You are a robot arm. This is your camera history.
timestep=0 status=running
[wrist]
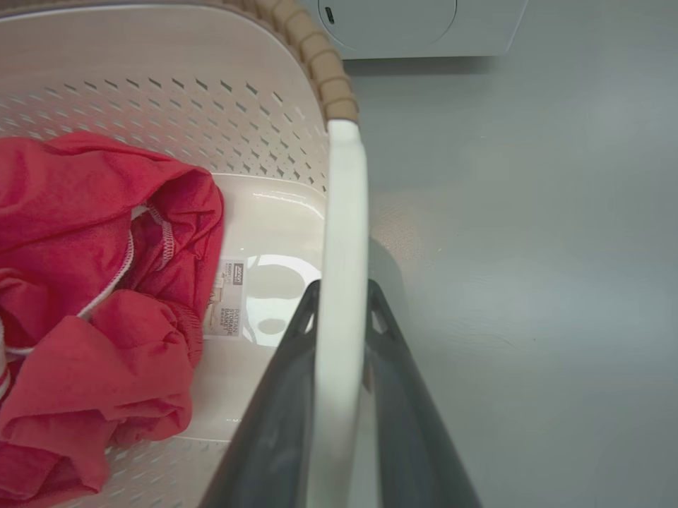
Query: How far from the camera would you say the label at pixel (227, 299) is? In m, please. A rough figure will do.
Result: Its depth is about 0.22 metres.
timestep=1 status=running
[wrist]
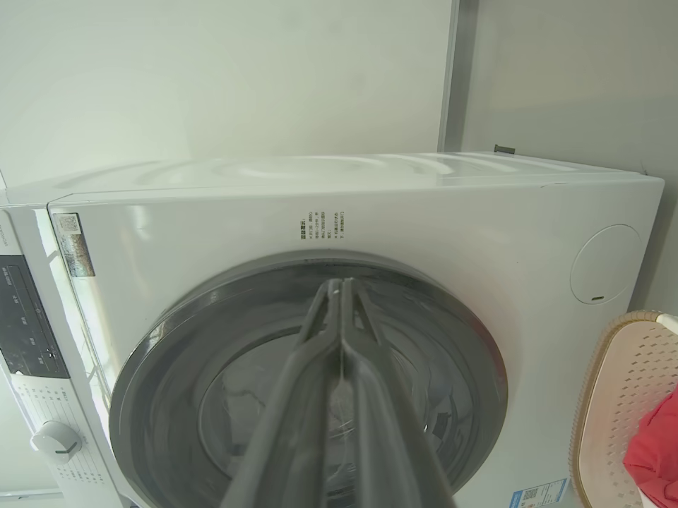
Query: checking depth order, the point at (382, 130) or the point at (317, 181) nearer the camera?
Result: I'd say the point at (317, 181).
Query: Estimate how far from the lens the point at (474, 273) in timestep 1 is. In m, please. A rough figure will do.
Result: Depth: 0.42 metres.
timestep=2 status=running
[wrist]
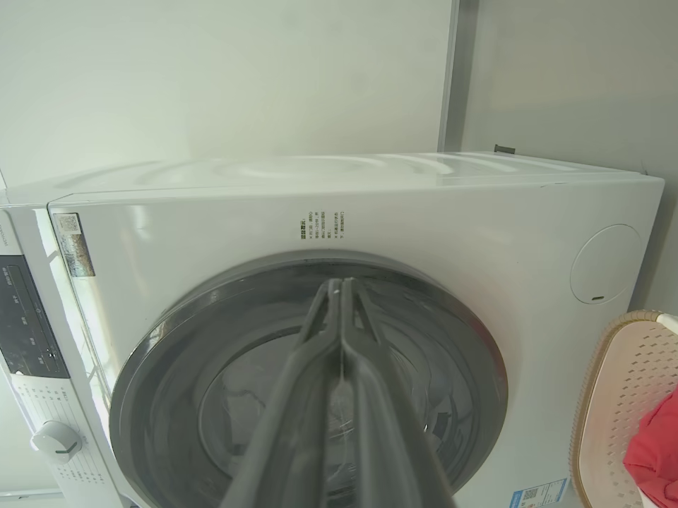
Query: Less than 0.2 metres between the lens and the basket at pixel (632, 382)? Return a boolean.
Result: False
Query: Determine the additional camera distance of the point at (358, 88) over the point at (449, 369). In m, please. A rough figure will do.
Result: The point at (358, 88) is 0.48 metres farther back.
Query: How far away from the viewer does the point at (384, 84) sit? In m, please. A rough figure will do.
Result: It's about 0.92 metres away.
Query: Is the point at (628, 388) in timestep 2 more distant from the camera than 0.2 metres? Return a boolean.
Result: True
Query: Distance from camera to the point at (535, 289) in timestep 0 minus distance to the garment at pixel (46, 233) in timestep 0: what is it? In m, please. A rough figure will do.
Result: That's about 0.04 metres.
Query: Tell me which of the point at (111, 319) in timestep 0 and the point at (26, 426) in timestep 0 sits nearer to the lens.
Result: That's the point at (26, 426) in timestep 0.
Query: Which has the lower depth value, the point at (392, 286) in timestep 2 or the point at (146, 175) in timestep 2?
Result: The point at (392, 286) in timestep 2, by the look of it.
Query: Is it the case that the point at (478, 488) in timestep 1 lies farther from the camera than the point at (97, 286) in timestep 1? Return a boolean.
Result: True
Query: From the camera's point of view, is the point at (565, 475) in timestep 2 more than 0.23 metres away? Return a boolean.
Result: True
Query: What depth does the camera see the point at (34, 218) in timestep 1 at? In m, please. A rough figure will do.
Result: It's 0.38 metres away.
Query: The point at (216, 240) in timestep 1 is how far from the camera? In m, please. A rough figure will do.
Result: 0.38 metres from the camera.
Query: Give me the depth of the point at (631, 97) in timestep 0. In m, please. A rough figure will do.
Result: It's 0.22 metres away.
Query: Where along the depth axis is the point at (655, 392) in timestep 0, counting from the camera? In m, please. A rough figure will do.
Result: Close to 0.19 metres.
